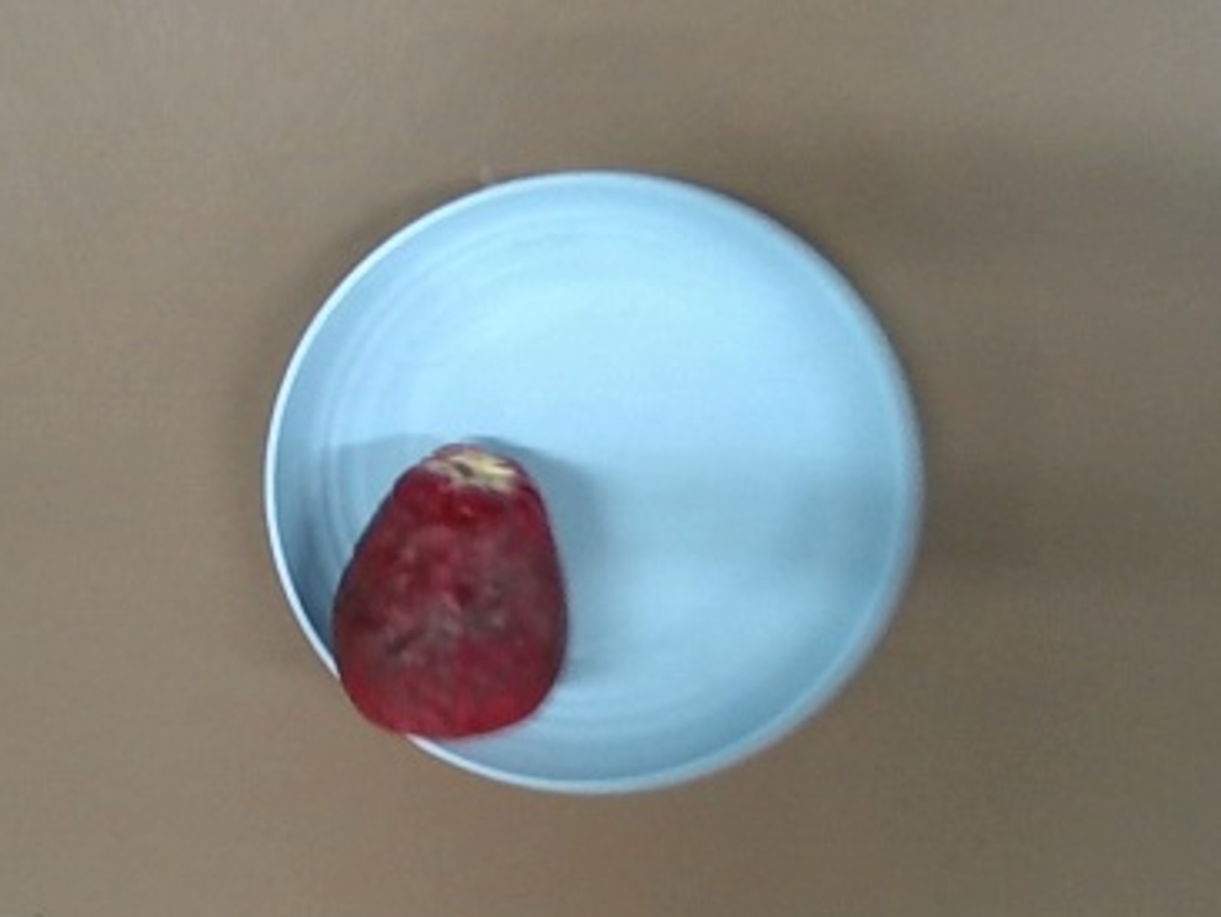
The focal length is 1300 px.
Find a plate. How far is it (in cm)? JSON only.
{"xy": [622, 331], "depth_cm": 39.7}
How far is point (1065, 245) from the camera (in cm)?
39.3
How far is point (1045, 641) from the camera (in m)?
0.434
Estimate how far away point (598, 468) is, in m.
0.412
